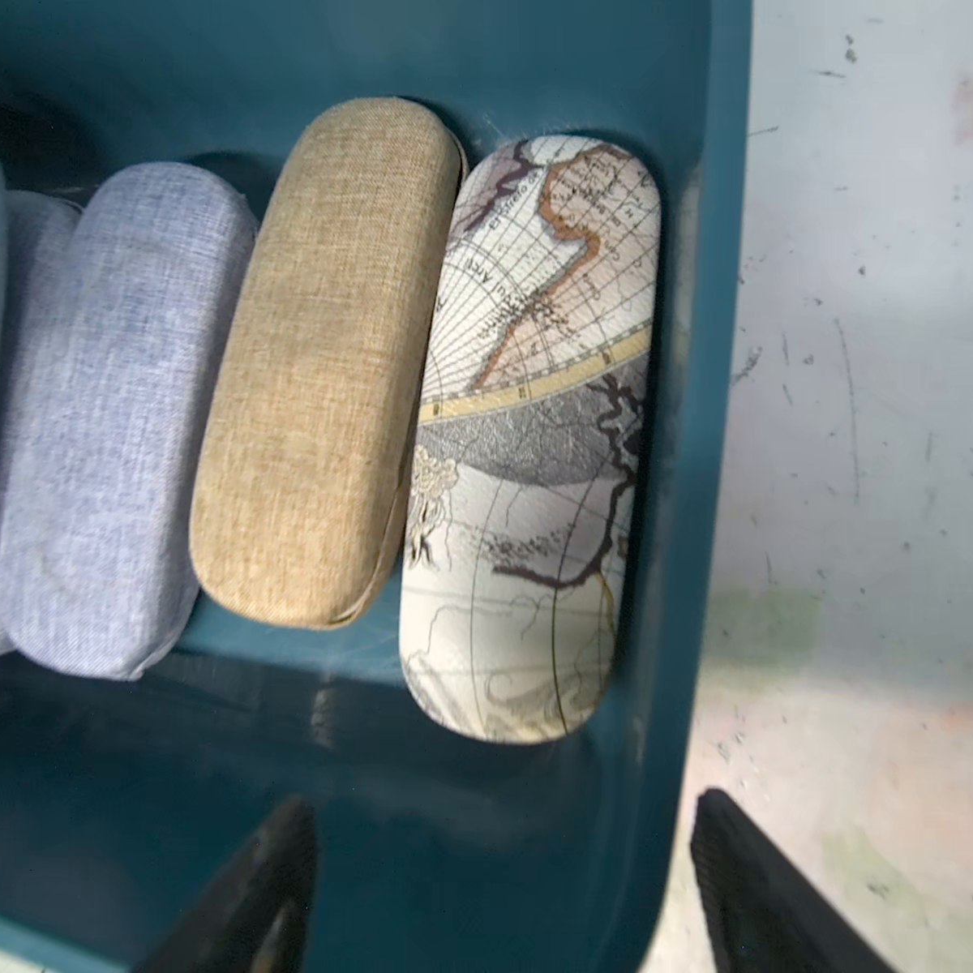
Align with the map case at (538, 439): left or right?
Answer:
right
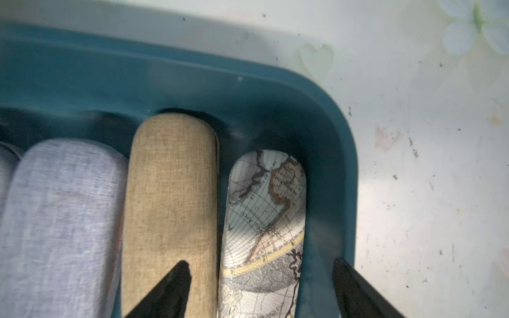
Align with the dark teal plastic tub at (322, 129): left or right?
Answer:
right
